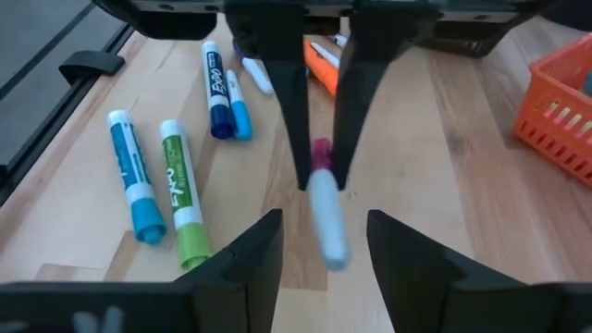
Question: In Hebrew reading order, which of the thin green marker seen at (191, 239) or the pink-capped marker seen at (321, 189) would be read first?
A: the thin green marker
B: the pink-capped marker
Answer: B

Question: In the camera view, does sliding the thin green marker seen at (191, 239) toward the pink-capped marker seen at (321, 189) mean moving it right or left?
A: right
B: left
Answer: A

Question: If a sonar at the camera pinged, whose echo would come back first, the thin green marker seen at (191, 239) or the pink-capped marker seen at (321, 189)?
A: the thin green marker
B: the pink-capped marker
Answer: B

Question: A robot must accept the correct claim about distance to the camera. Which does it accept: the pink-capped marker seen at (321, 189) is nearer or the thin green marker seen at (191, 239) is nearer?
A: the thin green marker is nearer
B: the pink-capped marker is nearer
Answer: B

